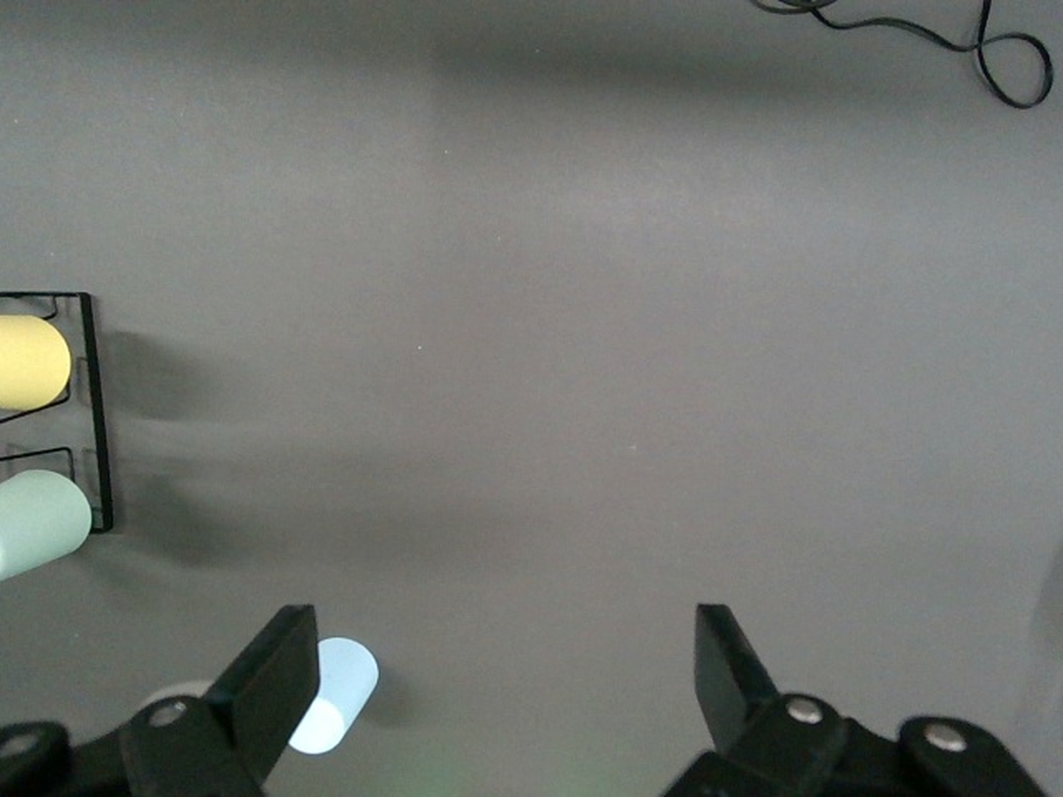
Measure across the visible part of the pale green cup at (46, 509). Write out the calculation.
Physical size ≈ 7.6 cm
Edge pixels: (46, 470), (46, 563)
Size in pixels = 563 - 470 = 93 px
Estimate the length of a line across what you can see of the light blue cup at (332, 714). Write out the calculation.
Physical size ≈ 10.3 cm
Edge pixels: (320, 755), (355, 641)
Size in pixels = sqrt((355 - 320)^2 + (755 - 641)^2) = 119 px
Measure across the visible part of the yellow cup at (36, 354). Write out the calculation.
Physical size ≈ 7.3 cm
Edge pixels: (36, 316), (36, 409)
Size in pixels = 409 - 316 = 93 px
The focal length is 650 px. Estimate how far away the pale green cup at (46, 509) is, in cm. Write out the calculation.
Depth = focal length * physical size / size in pixels = 650 * 7.6 / 93 = 53.1 cm
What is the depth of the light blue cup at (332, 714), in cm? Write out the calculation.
Depth = focal length * physical size / size in pixels = 650 * 10.3 / 119 = 56.3 cm
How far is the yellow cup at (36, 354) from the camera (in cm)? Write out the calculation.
Depth = focal length * physical size / size in pixels = 650 * 7.3 / 93 = 51.0 cm
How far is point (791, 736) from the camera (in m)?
0.10
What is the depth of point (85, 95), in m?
0.54
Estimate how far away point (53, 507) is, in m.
0.51
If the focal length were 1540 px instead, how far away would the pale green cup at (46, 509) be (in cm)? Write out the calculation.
Depth = focal length * physical size / size in pixels = 1540 * 7.6 / 93 = 125.8 cm
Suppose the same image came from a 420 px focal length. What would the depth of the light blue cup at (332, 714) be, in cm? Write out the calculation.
Depth = focal length * physical size / size in pixels = 420 * 10.3 / 119 = 36.4 cm
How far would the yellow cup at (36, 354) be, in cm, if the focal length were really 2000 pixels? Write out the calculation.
Depth = focal length * physical size / size in pixels = 2000 * 7.3 / 93 = 157.0 cm
